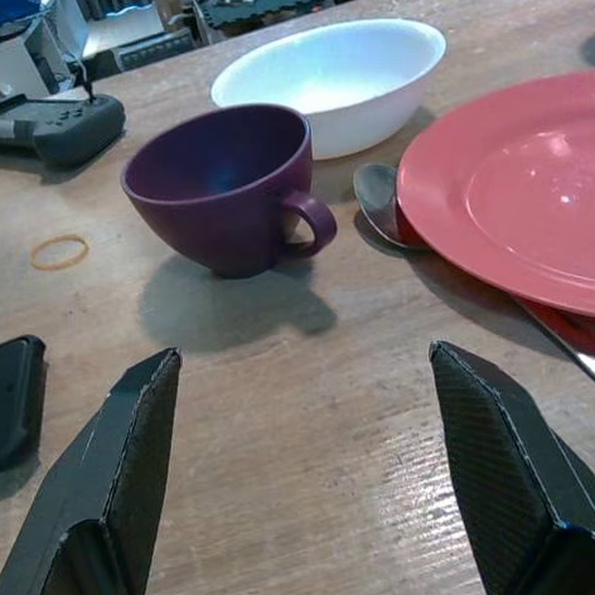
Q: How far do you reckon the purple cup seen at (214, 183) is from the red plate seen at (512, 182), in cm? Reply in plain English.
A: Going straight from the purple cup seen at (214, 183) to the red plate seen at (512, 182) covers 16.4 centimeters.
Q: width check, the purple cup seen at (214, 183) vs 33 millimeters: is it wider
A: Yes.
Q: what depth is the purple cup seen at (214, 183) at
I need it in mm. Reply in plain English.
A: Looking through the camera, the purple cup seen at (214, 183) is about 306 millimeters away.
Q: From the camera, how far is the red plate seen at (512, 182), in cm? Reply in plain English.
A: The camera sees the red plate seen at (512, 182) at a depth of 26.8 centimeters.
